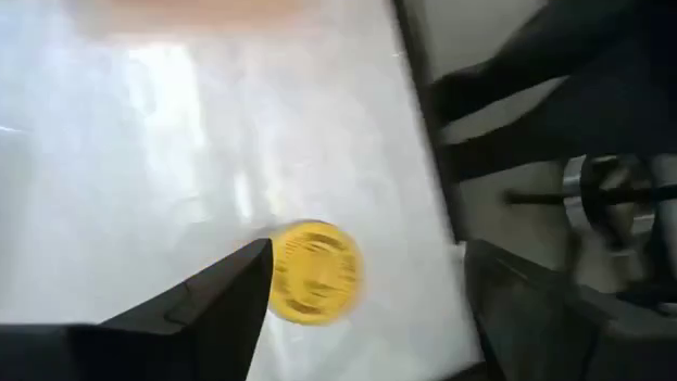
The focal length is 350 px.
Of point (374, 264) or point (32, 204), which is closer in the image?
point (32, 204)

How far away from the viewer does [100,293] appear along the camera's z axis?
22.3 centimetres

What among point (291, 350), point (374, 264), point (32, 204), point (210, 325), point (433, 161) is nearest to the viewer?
point (210, 325)

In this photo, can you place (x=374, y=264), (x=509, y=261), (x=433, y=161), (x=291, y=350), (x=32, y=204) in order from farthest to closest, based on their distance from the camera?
(x=433, y=161), (x=374, y=264), (x=291, y=350), (x=32, y=204), (x=509, y=261)

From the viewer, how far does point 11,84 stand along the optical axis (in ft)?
0.73

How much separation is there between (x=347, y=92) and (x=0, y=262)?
0.863 feet

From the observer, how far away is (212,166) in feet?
0.85

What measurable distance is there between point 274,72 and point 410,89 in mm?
128

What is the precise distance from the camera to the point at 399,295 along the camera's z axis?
0.30 m

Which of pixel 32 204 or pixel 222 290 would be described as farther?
pixel 32 204

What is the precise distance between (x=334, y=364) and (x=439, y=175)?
0.621ft

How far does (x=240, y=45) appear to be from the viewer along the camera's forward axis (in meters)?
0.28

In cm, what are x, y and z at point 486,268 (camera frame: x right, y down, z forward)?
(3.8, 2.0, 9.0)

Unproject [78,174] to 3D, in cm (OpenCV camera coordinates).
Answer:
(-16.9, -1.1, 22.8)

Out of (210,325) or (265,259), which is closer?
(210,325)

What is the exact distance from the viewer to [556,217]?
54.95 inches

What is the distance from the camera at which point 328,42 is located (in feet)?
1.00

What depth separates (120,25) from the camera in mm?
248

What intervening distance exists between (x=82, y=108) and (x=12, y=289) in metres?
0.12

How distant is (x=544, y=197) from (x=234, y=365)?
5.111 ft

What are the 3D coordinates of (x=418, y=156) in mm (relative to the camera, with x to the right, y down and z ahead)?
(74, -31, 325)

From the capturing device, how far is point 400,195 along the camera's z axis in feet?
1.03

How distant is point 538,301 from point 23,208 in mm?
275
